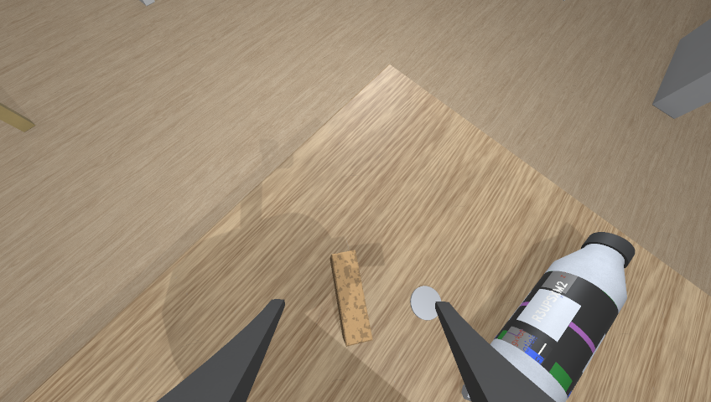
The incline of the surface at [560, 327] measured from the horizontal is 30 degrees.
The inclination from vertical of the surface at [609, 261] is 62 degrees.
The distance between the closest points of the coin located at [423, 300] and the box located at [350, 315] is 1.6 inches.
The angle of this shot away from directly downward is 20 degrees.
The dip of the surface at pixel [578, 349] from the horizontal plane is 6 degrees.
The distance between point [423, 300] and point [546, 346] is 3.2 inches.
